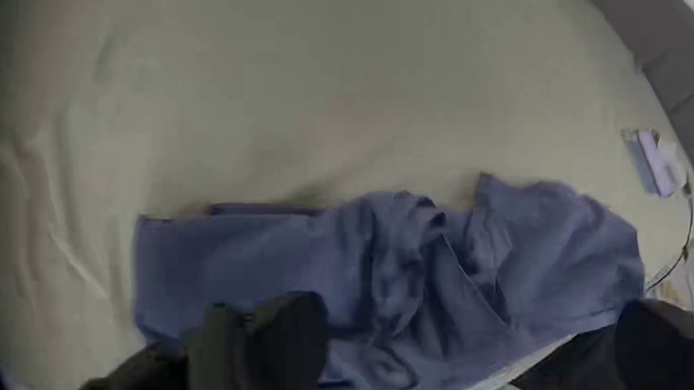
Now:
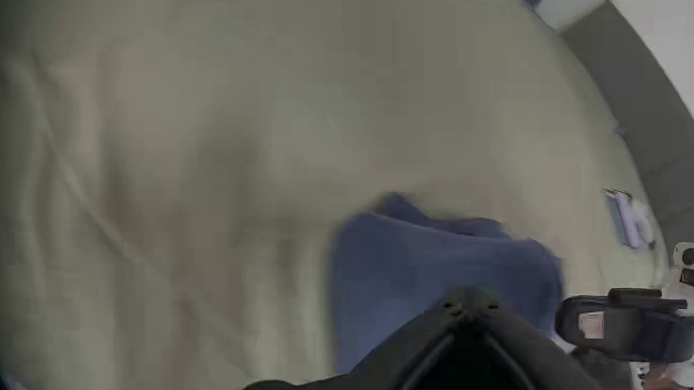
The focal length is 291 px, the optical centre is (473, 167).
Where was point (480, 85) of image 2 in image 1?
[435, 30]
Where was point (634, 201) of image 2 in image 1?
[662, 140]
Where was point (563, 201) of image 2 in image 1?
[560, 149]
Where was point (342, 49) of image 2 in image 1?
[253, 31]
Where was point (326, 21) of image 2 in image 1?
[239, 9]
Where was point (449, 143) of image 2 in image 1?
[383, 101]
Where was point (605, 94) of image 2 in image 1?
[616, 26]
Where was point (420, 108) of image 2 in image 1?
[344, 69]
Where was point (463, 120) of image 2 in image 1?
[406, 72]
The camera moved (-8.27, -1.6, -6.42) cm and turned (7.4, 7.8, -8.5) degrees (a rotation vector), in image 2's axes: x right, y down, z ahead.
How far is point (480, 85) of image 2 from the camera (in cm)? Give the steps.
Same point in image 1: (435, 30)
Lens distortion: too large to triangulate
Estimated depth ≈ 42.1 cm
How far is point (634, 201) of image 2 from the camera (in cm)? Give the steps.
Same point in image 1: (662, 140)
Lens distortion: too large to triangulate
Estimated depth ≈ 77.0 cm
